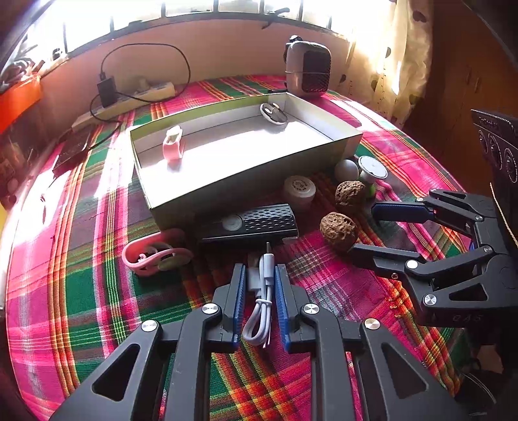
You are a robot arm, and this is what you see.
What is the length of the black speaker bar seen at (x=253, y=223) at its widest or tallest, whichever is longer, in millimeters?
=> I'd put the black speaker bar seen at (x=253, y=223) at 66 millimeters.
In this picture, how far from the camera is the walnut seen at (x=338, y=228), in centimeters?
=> Approximately 13.1 centimeters.
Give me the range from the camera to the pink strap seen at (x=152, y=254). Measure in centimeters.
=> Maybe 12.1 centimeters.
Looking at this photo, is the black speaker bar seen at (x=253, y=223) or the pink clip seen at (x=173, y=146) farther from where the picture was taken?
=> The pink clip, by depth.
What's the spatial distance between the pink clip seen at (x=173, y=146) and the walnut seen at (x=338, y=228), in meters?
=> The distance is about 0.175 meters.
